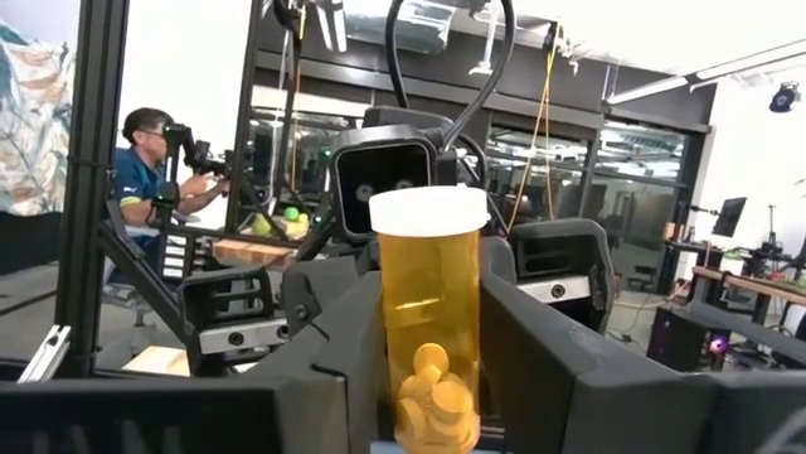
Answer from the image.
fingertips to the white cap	Left 0 inches, up 1 inch, back 1 inch
